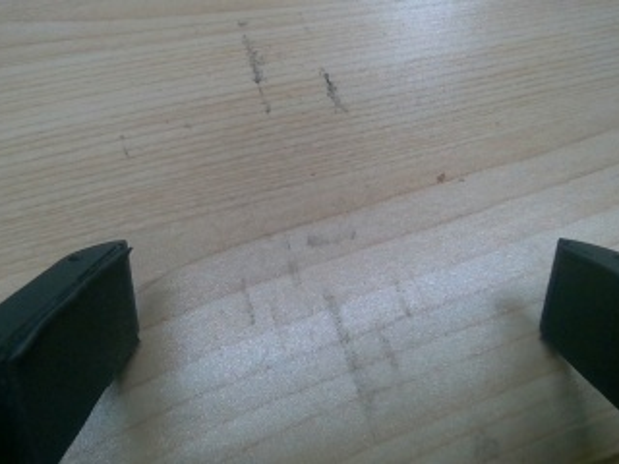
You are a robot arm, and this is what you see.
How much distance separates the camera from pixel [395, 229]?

Around 111 millimeters.

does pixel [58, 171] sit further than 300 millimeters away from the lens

No.

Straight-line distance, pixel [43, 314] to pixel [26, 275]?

Around 53 millimeters.

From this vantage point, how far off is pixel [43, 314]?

Around 60 millimeters.

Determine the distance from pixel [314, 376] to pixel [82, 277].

Around 52 millimeters.

